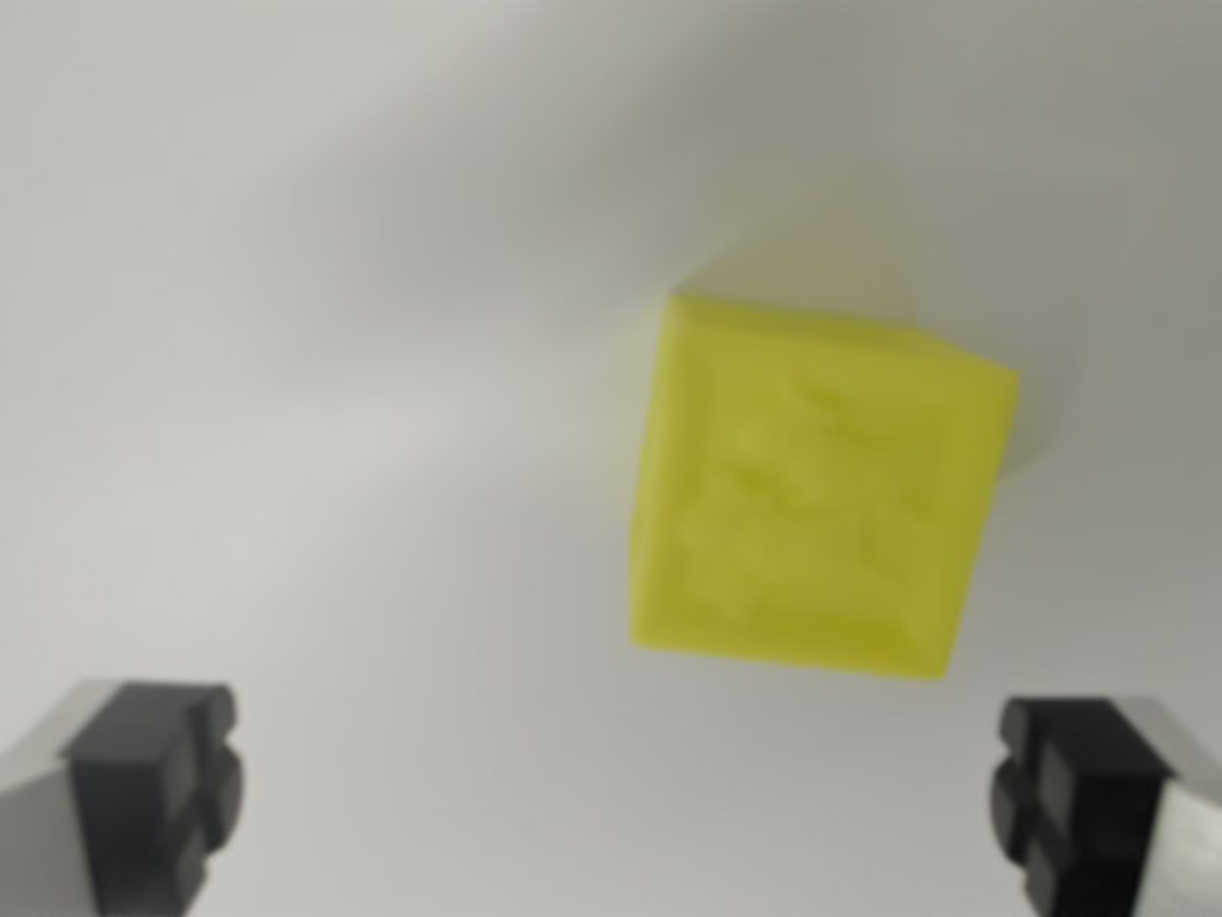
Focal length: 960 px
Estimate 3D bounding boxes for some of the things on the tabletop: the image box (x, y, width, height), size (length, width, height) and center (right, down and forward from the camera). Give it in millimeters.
- yellow cube: [632, 296, 386, 380]; [55, 54, 53]; [33, 1, 180] mm

